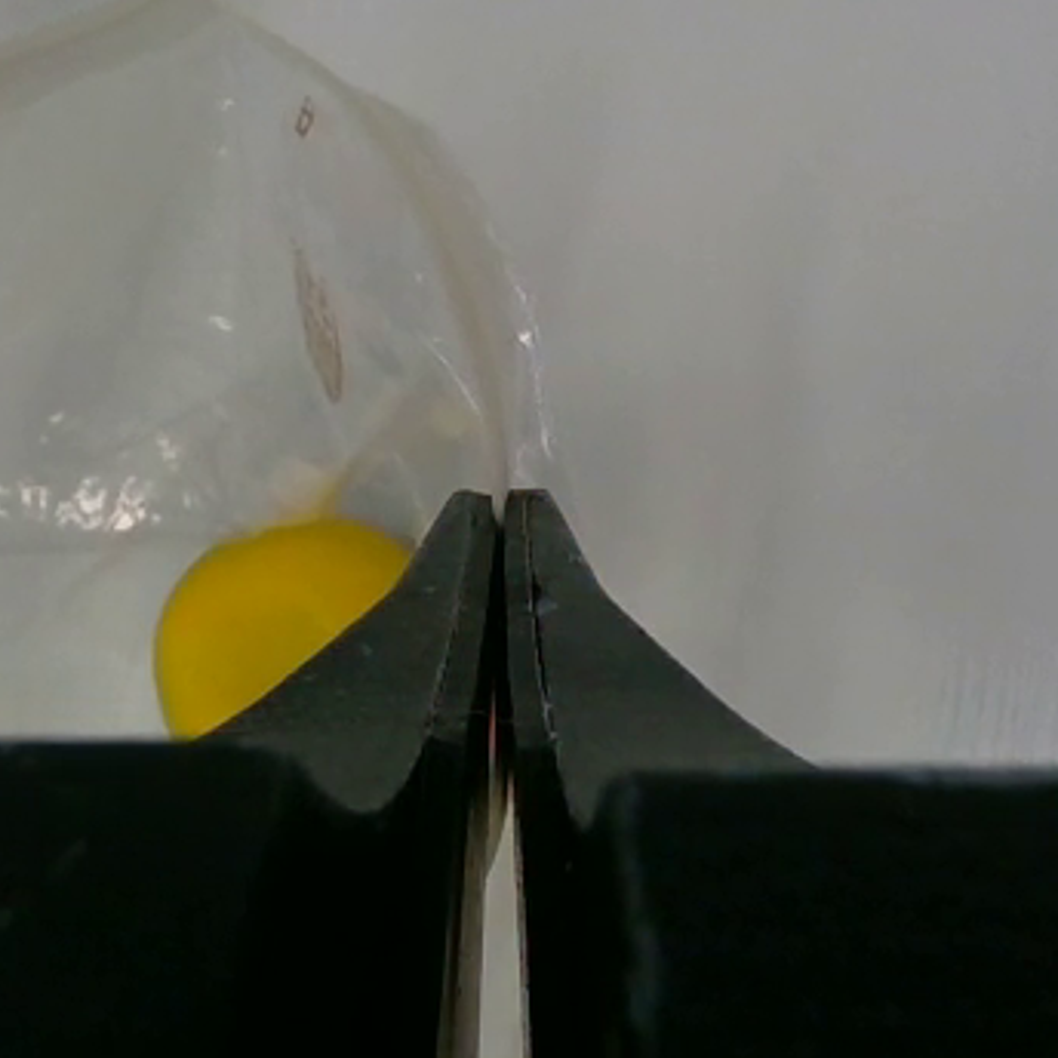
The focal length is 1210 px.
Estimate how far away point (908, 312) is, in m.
0.34
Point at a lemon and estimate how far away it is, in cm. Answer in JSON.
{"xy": [275, 595], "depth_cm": 31.3}
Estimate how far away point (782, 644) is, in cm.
31.4
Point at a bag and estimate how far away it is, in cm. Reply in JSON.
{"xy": [124, 293], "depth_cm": 37.1}
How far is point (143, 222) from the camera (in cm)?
37.7
